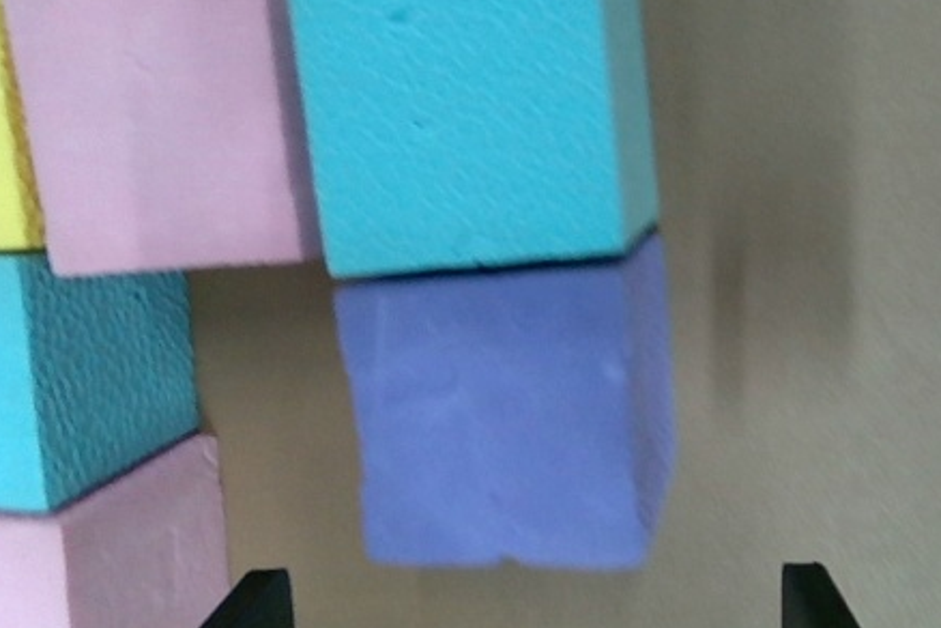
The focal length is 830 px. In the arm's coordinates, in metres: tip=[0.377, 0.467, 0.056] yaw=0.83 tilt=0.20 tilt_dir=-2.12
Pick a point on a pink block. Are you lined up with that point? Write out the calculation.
Pink block: at (155, 74)
Where the gripper would land: (540, 572)
Offset right in the image ≈ -0.076 m
Offset up in the image ≈ 0.098 m
Image right, in the arm's axes = (cos(yaw), sin(yaw)) = (cos(0.83), sin(0.83)) = (0.675, 0.738)
Image up, in the arm's axes = (-sin(yaw), cos(yaw)) = (-0.738, 0.675)
Move = offset right · image right + offset up · image up = -0.076 · (0.675, 0.738) + 0.098 · (-0.738, 0.675) = (-0.124, 0.010) m
Target = tip + move = (0.377, 0.467) + (-0.124, 0.010) = (0.253, 0.477) m
Distance to move = √((-0.124)² + 0.010²) = 0.124 m
Lined up (within 0.02 m)? 0.124 ≥ 0.02, so no
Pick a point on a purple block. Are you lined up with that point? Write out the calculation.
Purple block: at (514, 396)
Where the gripper would land: (540, 572)
Offset right in the image ≈ -0.005 m
Offset up in the image ≈ 0.036 m
Image right, in the arm's axes = (cos(yaw), sin(yaw)) = (cos(0.83), sin(0.83)) = (0.675, 0.738)
Image up, in the arm's axes = (-sin(yaw), cos(yaw)) = (-0.738, 0.675)
Move = offset right · image right + offset up · image up = -0.005 · (0.675, 0.738) + 0.036 · (-0.738, 0.675) = (-0.030, 0.021) m
Target = tip + move = (0.377, 0.467) + (-0.030, 0.021) = (0.347, 0.488) m
Distance to move = √((-0.030)² + 0.021²) = 0.037 m
Lined up (within 0.02 m)? 0.037 ≥ 0.02, so no
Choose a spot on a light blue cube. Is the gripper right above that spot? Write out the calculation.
Light blue cube: at (475, 97)
Where the gripper would land: (540, 572)
Offset right in the image ≈ -0.010 m
Offset up in the image ≈ 0.092 m
Image right, in the arm's axes = (cos(yaw), sin(yaw)) = (cos(0.83), sin(0.83)) = (0.675, 0.738)
Image up, in the arm's axes = (-sin(yaw), cos(yaw)) = (-0.738, 0.675)
Move = offset right · image right + offset up · image up = -0.010 · (0.675, 0.738) + 0.092 · (-0.738, 0.675) = (-0.075, 0.055) m
Target = tip + move = (0.377, 0.467) + (-0.075, 0.055) = (0.302, 0.522) m
Distance to move = √((-0.075)² + 0.055²) = 0.093 m
Lined up (within 0.02 m)? 0.093 ≥ 0.02, so no
